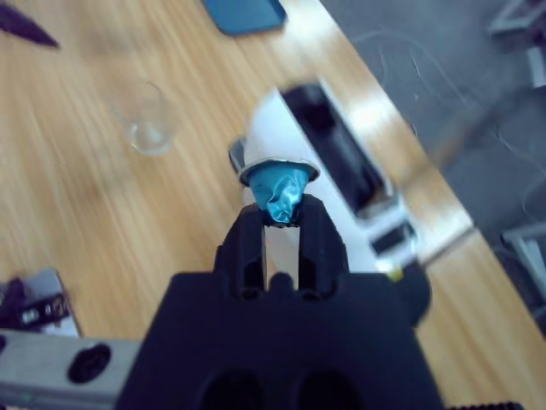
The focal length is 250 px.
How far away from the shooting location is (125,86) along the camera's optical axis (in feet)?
1.447

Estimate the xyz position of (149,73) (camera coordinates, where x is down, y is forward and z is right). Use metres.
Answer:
(-0.262, 0.460, -0.237)

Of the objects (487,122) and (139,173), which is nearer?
(139,173)

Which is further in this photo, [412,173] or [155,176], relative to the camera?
[412,173]

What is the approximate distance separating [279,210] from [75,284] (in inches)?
14.85

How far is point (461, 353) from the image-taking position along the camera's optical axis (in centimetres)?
43.9

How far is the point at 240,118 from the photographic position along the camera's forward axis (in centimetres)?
47.5

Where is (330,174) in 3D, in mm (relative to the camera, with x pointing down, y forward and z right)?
(-38, 227, 45)

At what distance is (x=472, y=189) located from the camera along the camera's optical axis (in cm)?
158.2

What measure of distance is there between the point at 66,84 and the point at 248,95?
310mm

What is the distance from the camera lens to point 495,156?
172.1cm

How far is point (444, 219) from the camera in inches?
20.26

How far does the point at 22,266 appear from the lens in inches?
13.07

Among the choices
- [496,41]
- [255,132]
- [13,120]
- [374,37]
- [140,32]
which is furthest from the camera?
[496,41]

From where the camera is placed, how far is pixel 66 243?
353 mm

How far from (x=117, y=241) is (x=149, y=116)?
8.62 inches

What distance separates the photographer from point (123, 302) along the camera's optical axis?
348mm

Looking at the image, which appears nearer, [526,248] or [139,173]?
[139,173]

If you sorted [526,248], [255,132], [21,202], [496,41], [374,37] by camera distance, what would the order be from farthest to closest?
[496,41]
[374,37]
[526,248]
[21,202]
[255,132]

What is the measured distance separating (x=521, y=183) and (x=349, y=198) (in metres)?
2.191

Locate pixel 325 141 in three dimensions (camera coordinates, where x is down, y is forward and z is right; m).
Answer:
(-0.070, 0.235, 0.042)

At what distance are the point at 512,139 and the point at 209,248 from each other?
2388mm

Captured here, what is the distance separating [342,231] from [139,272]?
0.983 ft
